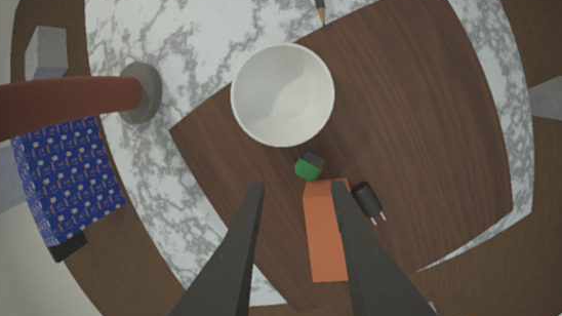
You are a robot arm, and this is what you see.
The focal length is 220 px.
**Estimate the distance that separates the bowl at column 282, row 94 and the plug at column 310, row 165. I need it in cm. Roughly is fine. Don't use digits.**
eight centimetres

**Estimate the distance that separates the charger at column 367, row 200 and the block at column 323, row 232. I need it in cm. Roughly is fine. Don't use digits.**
six centimetres

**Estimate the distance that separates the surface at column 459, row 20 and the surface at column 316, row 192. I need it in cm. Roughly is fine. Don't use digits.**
twenty-eight centimetres

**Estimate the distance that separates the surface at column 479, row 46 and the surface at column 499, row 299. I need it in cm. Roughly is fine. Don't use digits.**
two hundred thirty-one centimetres

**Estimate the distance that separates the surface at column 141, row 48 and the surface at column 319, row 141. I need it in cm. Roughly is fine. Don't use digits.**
twenty-nine centimetres

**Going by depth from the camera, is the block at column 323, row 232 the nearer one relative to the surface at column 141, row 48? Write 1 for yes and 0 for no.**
1

